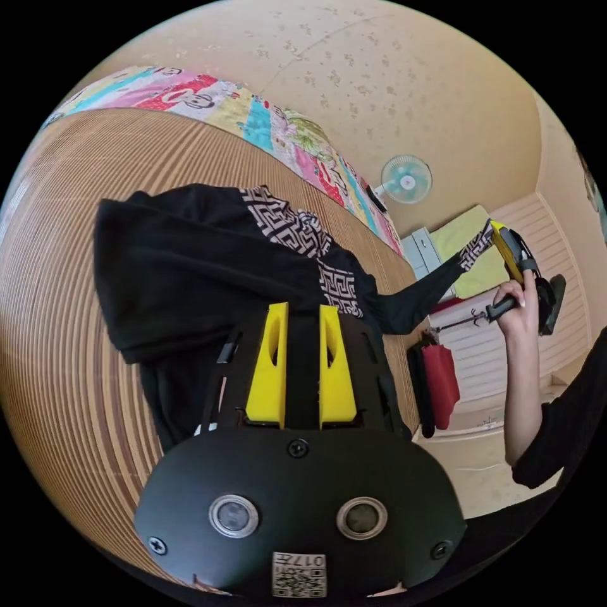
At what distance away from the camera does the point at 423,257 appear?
1.86 meters

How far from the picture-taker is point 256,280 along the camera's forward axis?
22.9cm

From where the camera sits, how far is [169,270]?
0.15m

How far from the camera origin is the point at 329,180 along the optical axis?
67.9 centimetres

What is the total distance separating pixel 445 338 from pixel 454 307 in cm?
43.3

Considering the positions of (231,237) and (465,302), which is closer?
(231,237)

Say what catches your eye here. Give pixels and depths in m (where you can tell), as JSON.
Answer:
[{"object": "slatted mat", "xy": [57, 265]}, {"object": "black long sleeve shirt", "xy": [209, 265], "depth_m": 0.184}]

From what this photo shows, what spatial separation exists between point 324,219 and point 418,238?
2085 millimetres

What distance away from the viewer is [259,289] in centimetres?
22.9

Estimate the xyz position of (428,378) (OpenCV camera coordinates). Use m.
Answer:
(0.485, 0.272, 0.581)

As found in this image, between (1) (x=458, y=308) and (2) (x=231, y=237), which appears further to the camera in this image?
(1) (x=458, y=308)

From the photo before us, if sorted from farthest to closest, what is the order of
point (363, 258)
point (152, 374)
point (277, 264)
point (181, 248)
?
point (363, 258) > point (277, 264) > point (181, 248) > point (152, 374)

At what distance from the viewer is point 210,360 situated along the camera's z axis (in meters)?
0.16

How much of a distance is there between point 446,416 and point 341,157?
5.681 feet

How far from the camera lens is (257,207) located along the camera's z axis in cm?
27.7

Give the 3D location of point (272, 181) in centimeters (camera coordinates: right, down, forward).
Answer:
(-8.2, -30.8, 35.7)

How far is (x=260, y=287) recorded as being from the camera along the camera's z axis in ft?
0.76

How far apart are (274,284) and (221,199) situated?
16.1cm
